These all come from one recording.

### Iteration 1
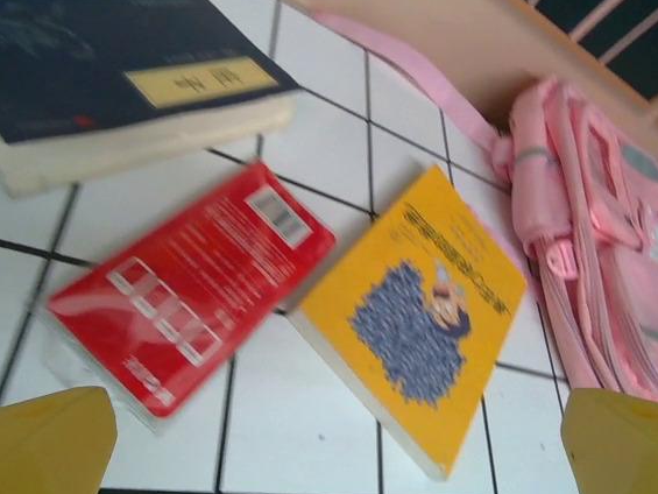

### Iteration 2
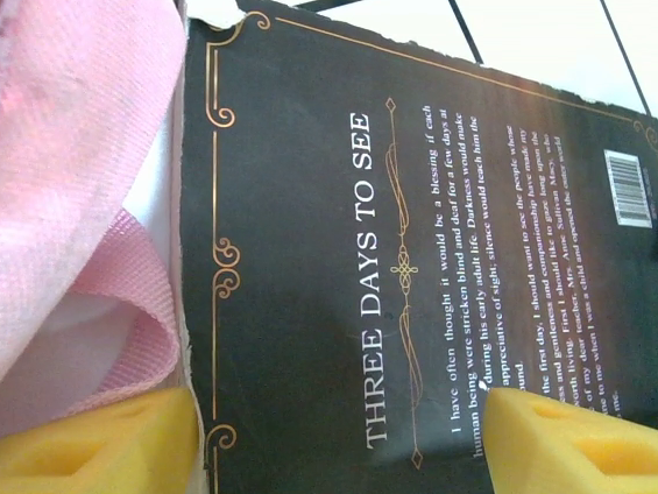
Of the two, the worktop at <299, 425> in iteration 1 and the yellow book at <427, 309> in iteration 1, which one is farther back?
That would be the yellow book.

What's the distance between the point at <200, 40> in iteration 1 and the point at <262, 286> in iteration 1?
About 17.3 centimetres, straight-line.


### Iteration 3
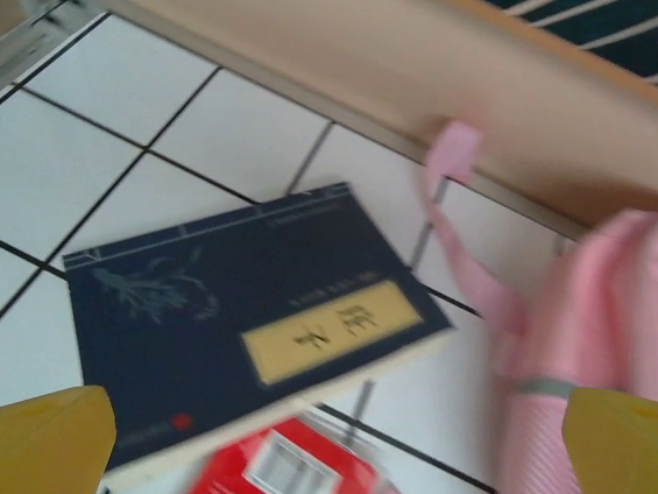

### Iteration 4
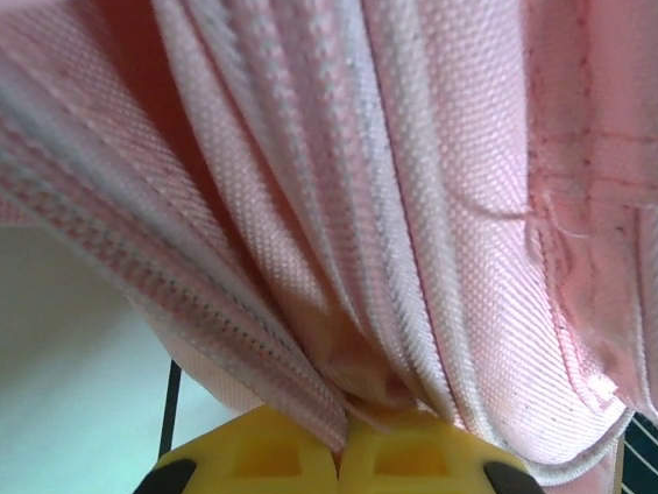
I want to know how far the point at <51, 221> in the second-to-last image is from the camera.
27.6 centimetres, roughly.

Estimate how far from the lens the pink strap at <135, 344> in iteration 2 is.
Close to 10.0 centimetres.

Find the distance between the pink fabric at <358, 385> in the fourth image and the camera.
I'd estimate 7.4 centimetres.

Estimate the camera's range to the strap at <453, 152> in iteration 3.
Around 35.2 centimetres.

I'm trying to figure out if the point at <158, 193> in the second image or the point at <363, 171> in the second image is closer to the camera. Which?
The nearer one is the point at <158, 193> in the second image.

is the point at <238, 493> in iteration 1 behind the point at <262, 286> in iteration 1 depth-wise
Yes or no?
no

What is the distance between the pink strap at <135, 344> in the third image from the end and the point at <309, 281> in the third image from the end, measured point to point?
I get 4.3 centimetres.

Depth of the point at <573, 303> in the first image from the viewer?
The depth is 41.2 centimetres.

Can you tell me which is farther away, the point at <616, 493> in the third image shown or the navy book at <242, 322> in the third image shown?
the navy book at <242, 322> in the third image shown

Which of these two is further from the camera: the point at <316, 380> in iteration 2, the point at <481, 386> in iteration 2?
That would be the point at <481, 386> in iteration 2.

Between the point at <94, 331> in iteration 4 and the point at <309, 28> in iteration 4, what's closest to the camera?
It looks like the point at <309, 28> in iteration 4 is nearer.

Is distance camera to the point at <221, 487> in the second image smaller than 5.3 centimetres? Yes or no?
no

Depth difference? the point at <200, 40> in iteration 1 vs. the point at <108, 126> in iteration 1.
The point at <200, 40> in iteration 1 is farther by 7.5 centimetres.

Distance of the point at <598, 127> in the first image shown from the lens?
I'd estimate 51.4 centimetres.

